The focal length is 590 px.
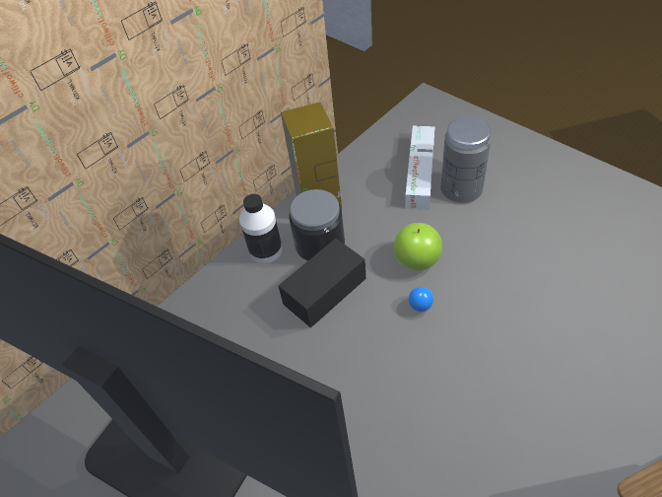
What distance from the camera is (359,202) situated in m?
1.104

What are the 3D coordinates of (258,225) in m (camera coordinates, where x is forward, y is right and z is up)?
(0.962, -0.117, 0.038)

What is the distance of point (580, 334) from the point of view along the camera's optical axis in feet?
2.939

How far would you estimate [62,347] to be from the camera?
691 mm

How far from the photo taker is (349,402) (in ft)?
2.826

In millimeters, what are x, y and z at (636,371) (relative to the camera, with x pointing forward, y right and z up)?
(852, 446, -179)

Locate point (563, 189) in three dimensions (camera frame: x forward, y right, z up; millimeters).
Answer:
(1081, 430, 108)

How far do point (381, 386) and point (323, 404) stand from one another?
1.627ft

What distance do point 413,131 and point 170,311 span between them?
566 millimetres

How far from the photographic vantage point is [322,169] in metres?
1.004

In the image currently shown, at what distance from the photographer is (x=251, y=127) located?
1416mm

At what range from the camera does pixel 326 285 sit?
926 mm

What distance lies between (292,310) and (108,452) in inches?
13.07

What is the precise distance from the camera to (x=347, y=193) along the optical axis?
1.121 metres

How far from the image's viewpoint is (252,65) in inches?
51.92

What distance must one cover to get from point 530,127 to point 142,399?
72.83 inches

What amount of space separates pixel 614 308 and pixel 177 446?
0.680 meters

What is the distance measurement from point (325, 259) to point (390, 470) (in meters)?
0.336
